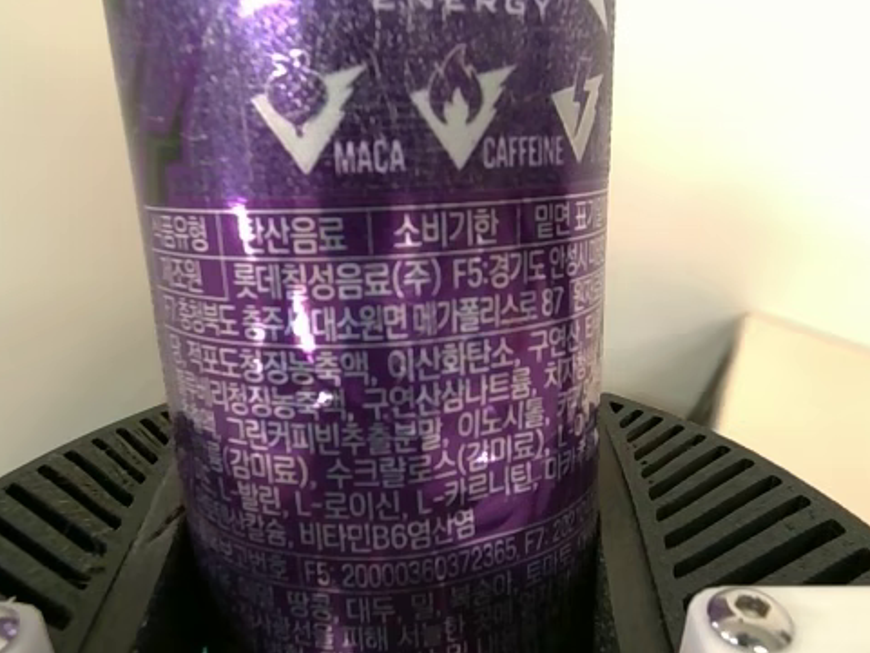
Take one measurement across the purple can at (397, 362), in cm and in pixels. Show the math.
Physical size ≈ 5.2 cm
Edge pixels: (164, 362), (599, 362)
Apparent size = 599 - 164 = 435 px
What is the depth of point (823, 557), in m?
0.078
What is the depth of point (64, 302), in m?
0.386
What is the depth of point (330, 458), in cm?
7.4
